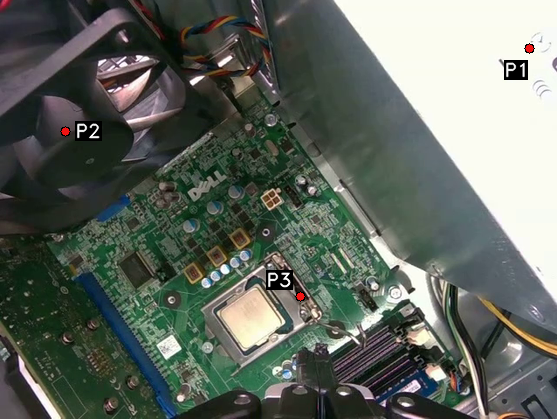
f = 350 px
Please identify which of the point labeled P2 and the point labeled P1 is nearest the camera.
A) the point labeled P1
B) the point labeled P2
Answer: A
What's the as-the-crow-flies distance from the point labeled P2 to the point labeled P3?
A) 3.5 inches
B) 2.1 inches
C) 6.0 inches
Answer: C
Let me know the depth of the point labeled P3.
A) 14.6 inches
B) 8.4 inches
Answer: B
